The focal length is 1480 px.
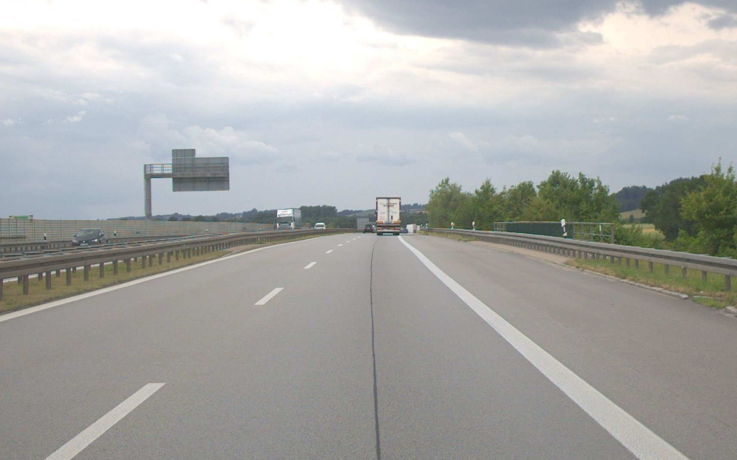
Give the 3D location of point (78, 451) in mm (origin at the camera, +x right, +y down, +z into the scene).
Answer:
(-1882, 1429, 9599)

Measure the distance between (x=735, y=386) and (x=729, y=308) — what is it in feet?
35.6

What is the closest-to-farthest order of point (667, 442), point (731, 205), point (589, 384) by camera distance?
point (667, 442) < point (589, 384) < point (731, 205)

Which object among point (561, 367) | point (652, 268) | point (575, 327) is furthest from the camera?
point (652, 268)

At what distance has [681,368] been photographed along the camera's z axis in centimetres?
1487

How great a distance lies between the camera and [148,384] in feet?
44.0

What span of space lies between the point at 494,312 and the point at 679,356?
7.00 meters

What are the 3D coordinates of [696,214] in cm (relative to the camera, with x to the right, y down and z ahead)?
(988, -45, 4434)

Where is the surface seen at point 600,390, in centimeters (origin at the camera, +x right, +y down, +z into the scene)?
(204, 140, 1291)

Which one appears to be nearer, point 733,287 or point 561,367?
point 561,367

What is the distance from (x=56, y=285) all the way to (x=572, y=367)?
18.0 m

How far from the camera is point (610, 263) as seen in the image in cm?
3916

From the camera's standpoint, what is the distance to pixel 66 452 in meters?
9.53

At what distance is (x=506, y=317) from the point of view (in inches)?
856

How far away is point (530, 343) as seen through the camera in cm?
1769

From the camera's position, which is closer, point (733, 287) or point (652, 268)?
point (733, 287)

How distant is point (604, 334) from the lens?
1898 cm

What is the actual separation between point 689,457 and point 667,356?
683 centimetres

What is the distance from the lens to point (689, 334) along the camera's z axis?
61.9 feet

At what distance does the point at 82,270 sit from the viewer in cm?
3263

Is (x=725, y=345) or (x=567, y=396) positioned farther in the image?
(x=725, y=345)

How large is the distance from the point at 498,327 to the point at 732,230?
994 inches

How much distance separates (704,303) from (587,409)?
14.1 m
